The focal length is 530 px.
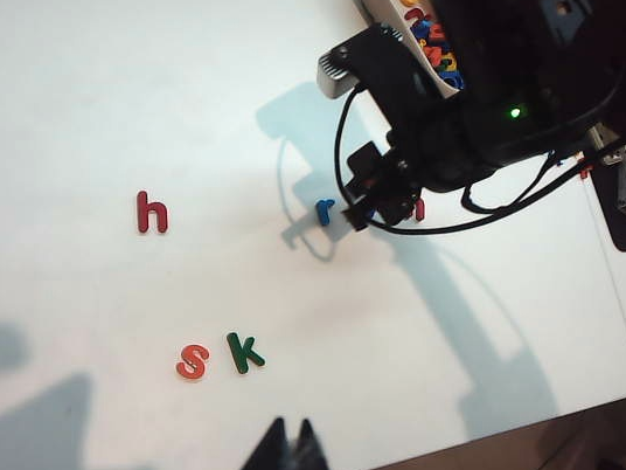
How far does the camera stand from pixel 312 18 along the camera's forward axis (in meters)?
0.538

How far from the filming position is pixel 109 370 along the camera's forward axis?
372mm

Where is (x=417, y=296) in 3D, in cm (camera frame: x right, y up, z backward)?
(9.7, -5.7, -49.0)

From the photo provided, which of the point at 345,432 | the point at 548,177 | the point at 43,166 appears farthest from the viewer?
the point at 548,177

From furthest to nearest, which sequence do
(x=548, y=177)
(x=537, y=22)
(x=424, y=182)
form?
1. (x=548, y=177)
2. (x=424, y=182)
3. (x=537, y=22)

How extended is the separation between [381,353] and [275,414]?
0.106m

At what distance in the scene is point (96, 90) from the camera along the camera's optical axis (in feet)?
1.400

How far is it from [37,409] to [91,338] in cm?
5.2

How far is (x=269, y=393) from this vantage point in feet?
1.344

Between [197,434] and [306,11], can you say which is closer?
[197,434]

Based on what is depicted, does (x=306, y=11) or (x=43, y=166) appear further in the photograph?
(x=306, y=11)

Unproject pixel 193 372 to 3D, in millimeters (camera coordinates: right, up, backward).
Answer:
(-86, -99, -392)

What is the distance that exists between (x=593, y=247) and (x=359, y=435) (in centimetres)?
37.5

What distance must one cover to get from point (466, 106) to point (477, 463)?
3.961ft

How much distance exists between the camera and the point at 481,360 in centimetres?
49.7

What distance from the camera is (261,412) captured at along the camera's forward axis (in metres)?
0.403

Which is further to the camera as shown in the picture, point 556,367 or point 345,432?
point 556,367

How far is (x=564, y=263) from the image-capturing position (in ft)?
1.908

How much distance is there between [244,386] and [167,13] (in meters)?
0.325

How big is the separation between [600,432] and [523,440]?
28.9 centimetres

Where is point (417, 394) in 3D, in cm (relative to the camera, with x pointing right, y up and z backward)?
(9.1, -13.8, -45.9)

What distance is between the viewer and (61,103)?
41.3cm

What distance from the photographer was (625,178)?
64.7 cm
